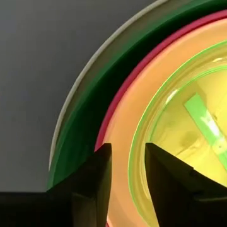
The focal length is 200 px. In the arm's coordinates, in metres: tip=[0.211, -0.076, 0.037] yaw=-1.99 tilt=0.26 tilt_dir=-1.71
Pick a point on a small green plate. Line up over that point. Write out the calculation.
Small green plate: pixel (213, 120)
Spot straight below the gripper: (117, 139)
Offset right in the image ≈ 0.076 m
Offset up in the image ≈ 0.004 m
Image right, in the arm's axes = (cos(yaw), sin(yaw)) = (cos(-1.99), sin(-1.99)) = (-0.407, -0.913)
Image up, in the arm's axes = (-sin(yaw), cos(yaw)) = (0.913, -0.407)
Move = offset right * image right + offset up * image up = 0.076 * (-0.407, -0.913) + 0.004 * (0.913, -0.407) = (-0.027, -0.071) m
Goal = tip + move = (0.211, -0.076) + (-0.027, -0.071) = (0.184, -0.147) m
Length of the move = sqrt((-0.027)^2 + (-0.071)^2) = 0.076 m
Lined up before moving (within 0.02 m)? 0.076 >= 0.02, so no
